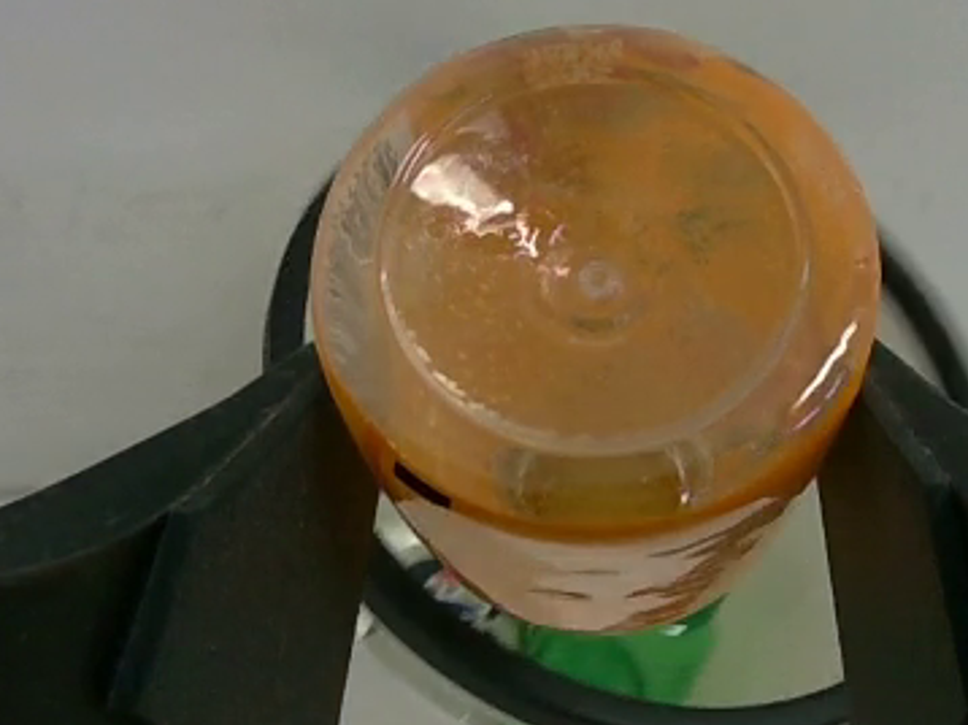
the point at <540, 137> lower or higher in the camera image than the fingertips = higher
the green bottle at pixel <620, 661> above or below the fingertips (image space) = below
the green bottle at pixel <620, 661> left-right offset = 0.002 m to the right
